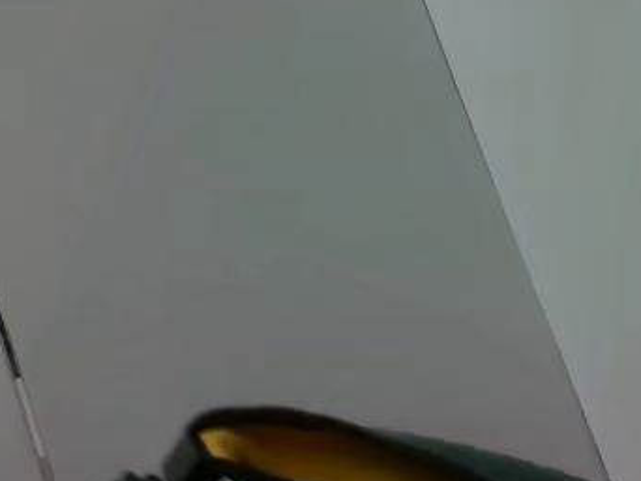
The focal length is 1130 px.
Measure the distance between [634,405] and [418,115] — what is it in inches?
11.09

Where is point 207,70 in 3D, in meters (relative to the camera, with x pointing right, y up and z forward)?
(-0.086, 0.130, 0.868)

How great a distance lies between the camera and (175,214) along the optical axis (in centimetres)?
84.0

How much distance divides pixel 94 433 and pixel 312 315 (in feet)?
0.56

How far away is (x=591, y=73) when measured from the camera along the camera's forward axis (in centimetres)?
82.2

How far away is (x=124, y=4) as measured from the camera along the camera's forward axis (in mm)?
861

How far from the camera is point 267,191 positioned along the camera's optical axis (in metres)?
0.86

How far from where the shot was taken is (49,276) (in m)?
0.81

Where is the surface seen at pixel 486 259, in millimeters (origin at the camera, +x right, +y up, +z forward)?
(132, -15, 898)

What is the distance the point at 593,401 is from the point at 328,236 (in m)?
0.25

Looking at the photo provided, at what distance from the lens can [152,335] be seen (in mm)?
819

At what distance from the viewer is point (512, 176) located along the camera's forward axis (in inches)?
35.46

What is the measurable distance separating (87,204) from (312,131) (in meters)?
0.18

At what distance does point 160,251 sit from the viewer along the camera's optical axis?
0.83m

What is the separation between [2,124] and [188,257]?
6.25 inches

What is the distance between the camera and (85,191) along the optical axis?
82.7 cm

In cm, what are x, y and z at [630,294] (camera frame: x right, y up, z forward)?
(23.2, -4.1, 83.8)

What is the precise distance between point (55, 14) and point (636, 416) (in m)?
0.53
